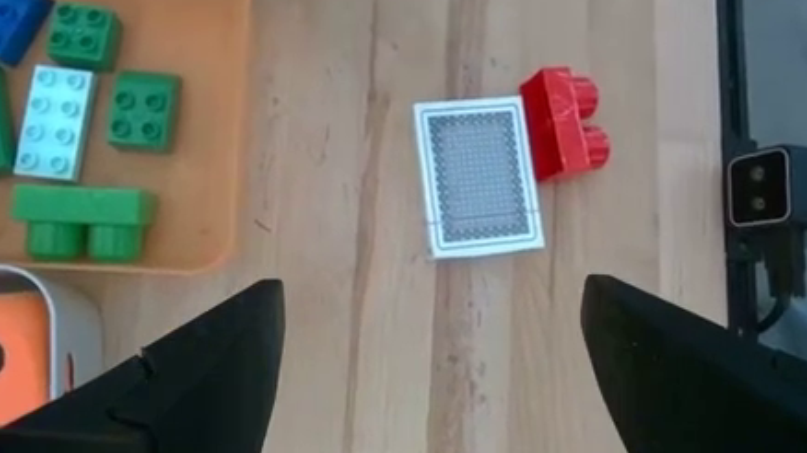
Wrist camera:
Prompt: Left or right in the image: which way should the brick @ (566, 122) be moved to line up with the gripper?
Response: Left.

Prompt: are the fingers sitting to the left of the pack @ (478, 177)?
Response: Yes.

